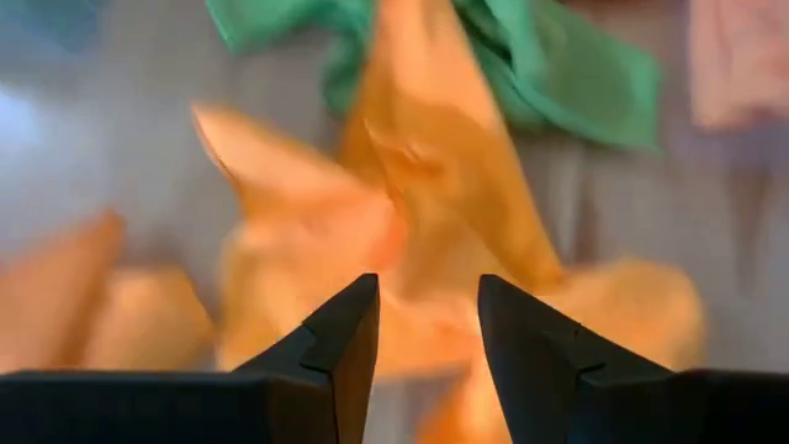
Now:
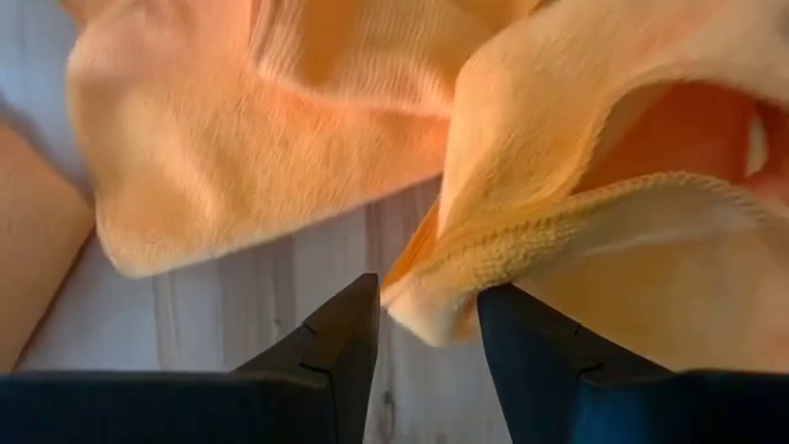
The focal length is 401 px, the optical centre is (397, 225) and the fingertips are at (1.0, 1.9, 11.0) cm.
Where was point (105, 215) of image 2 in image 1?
[222, 341]
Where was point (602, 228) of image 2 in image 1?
out of view
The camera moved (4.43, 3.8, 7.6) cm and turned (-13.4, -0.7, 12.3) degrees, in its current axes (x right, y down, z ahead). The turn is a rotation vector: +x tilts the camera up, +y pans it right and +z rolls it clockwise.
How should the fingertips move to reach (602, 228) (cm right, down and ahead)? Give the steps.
In image 1: out of view, so can't triangulate
Depth by eye ≈ 9.8 cm
Right of the camera = (x - centre x) × depth / focal length = (602 - 397) × 9.8 / 401 = 5.0 cm
Down from the camera = (y - centre y) × depth / focal length = (228 - 225) × 9.8 / 401 = 0.1 cm
Offset = (right, down, depth) - fingertips = (5.0, 0.1, 9.8) - (1.0, 1.9, 11.0) = (4.0, -1.8, -1.2) cm
If I closed now, would that point be between the fingertips? no
